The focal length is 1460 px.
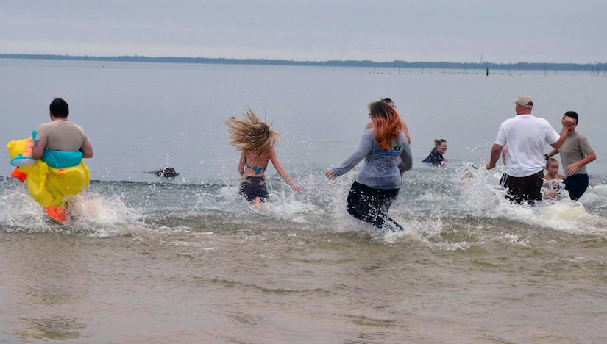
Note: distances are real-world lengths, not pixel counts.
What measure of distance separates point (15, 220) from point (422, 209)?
7.48m

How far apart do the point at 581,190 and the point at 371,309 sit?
9.74m

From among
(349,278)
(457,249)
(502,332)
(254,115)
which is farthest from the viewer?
(254,115)

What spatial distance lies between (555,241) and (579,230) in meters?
1.32

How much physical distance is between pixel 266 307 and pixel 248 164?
7.70m

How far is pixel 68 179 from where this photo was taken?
17266 millimetres

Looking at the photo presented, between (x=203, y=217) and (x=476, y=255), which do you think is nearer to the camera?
(x=476, y=255)

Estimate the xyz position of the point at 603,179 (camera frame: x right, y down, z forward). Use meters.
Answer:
(7.26, 0.19, 35.22)

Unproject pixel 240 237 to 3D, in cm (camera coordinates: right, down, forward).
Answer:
(-76, 79, 1756)

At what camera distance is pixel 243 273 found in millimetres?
14180

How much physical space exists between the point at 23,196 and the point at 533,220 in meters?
6.73

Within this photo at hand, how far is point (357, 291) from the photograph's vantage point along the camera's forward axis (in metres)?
13.0

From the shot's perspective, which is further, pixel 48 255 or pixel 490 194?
pixel 490 194

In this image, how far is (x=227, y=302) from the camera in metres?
12.4

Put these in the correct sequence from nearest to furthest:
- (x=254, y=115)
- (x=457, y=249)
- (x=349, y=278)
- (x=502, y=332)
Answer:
1. (x=502, y=332)
2. (x=349, y=278)
3. (x=457, y=249)
4. (x=254, y=115)

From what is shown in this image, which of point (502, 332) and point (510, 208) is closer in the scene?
point (502, 332)

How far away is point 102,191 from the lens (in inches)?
1108

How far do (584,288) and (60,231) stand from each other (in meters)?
6.79

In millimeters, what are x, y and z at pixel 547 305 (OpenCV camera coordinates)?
(2076, 1139, 12414)

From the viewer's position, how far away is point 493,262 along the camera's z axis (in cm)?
1534

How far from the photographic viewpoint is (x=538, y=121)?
59.4 feet

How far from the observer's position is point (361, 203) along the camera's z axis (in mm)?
16359

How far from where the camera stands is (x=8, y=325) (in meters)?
10.7
